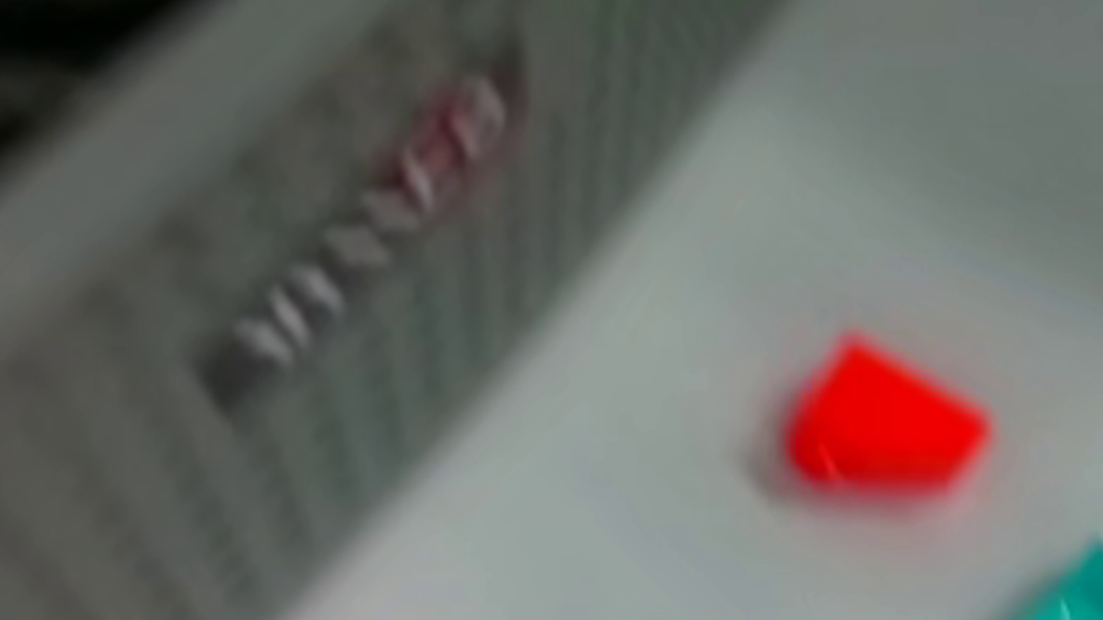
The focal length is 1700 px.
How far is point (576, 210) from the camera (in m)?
0.278
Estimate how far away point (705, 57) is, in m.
0.300
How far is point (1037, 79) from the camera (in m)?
0.351
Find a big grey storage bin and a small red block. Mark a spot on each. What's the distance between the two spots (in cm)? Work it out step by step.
Big grey storage bin: at (101, 515), depth ≈ 19.4 cm
Small red block: at (875, 425), depth ≈ 30.1 cm
Gap in the image plane ≈ 9.7 cm
Depth gap = 30.1 - 19.4 = 10.7 cm
Distance = sqrt(gap in the image plane^2 + depth gap^2) = sqrt(9.7^2 + 10.7^2) = 14.4 cm
